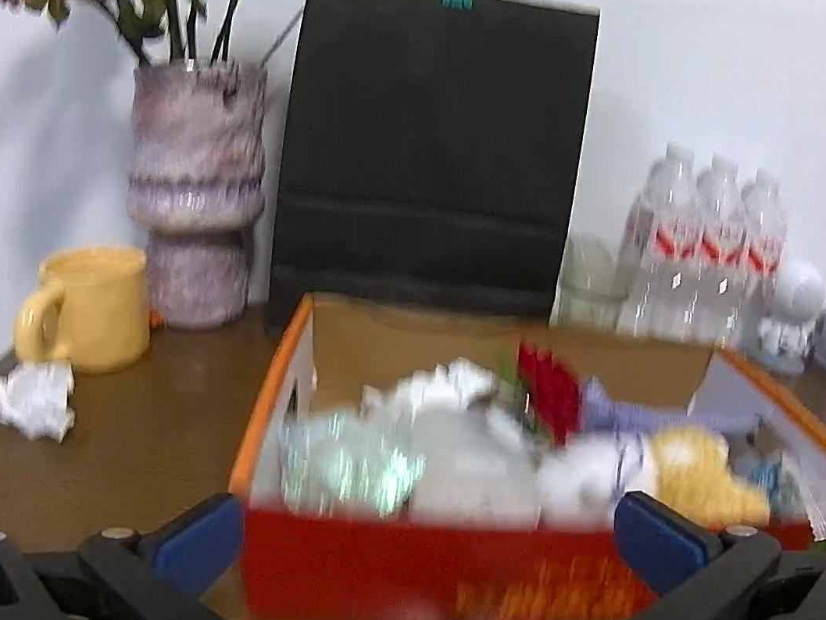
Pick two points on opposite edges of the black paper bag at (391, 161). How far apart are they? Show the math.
True size ≈ 24.5 cm
Edge pixels: (283, 146), (574, 187)
Apparent size = √((574 − 283)² + (187 − 146)²) = 294 px
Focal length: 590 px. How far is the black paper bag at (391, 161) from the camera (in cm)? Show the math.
Depth = focal length × true size / apparent size = 590 × 24.5 / 294 = 49.2 cm
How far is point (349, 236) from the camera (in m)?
0.483
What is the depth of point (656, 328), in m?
0.620
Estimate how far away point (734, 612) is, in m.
0.072
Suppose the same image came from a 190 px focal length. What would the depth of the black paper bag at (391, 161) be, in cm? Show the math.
Depth = focal length × true size / apparent size = 190 × 24.5 / 294 = 15.8 cm
